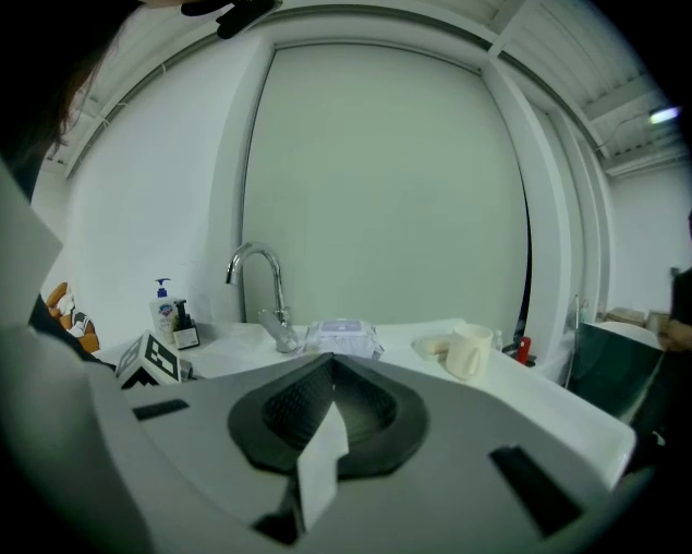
The distance from the surface at (432, 211) to the surface at (453, 291) is 35.7 centimetres.
In camera coordinates, the surface at (432, 211) has a depth of 60.7 centimetres.
From the viewpoint of this photo, the surface at (363, 299) is 61.8 centimetres away.
Of the surface at (217, 208) and the surface at (400, 148), the one sitting further away is the surface at (400, 148).
Seen from the camera, of the surface at (267, 353) and the surface at (230, 335) the further one is the surface at (230, 335).
The estimated depth of the surface at (453, 291) from the camera is 64.7 centimetres.
Between the surface at (363, 299) and the surface at (217, 208), the distance is 61.4 centimetres.
